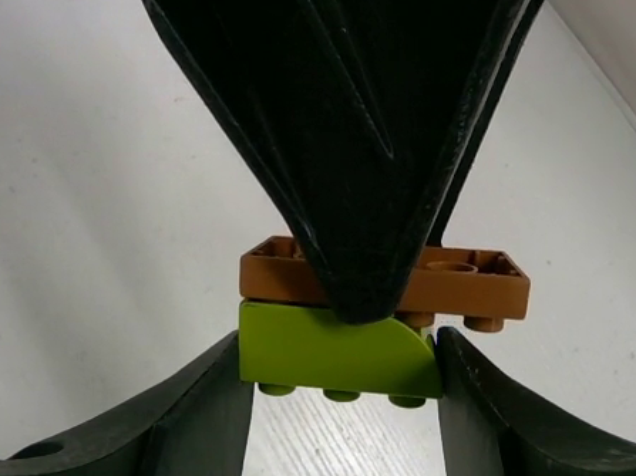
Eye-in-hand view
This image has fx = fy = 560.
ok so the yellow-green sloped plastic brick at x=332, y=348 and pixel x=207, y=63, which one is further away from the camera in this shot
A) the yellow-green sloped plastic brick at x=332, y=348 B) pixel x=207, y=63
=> A
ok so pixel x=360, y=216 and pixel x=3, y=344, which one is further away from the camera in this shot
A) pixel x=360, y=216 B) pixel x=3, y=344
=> B
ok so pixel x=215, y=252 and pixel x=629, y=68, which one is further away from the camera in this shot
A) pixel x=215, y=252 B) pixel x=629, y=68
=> B
